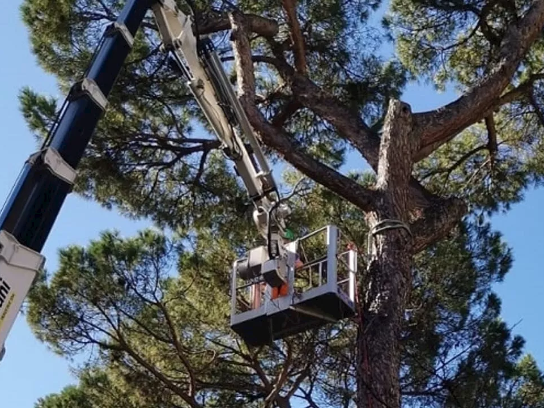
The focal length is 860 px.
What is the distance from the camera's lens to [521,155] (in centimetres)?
847

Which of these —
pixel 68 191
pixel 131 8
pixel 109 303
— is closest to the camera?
pixel 68 191

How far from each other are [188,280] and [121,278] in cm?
67

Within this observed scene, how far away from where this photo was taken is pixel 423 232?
231 inches

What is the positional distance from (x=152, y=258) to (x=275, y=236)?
279 centimetres

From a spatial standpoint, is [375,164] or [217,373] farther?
[217,373]

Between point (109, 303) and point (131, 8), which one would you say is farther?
point (109, 303)

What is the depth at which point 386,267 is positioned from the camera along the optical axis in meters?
5.16

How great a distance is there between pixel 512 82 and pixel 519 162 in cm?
81

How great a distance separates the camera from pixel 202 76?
242 inches

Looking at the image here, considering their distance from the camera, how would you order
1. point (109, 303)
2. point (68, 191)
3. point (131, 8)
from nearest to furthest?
point (68, 191) → point (131, 8) → point (109, 303)

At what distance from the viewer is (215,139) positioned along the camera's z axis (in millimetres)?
7509

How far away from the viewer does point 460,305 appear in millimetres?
7883

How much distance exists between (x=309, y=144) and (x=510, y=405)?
3.26m

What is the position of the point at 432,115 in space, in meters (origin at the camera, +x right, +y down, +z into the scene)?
(1.20, -0.66, 6.39)

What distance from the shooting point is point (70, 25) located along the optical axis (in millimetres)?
7732

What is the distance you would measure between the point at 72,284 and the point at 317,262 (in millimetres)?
3515

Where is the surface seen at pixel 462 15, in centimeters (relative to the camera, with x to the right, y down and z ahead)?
(182, -180, 819)

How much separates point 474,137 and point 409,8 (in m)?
1.47

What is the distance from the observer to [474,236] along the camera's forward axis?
820 cm

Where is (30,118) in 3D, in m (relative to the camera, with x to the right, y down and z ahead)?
(-2.15, -0.76, 7.68)

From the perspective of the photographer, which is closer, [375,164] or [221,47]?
[375,164]

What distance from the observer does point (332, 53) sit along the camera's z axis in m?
8.14
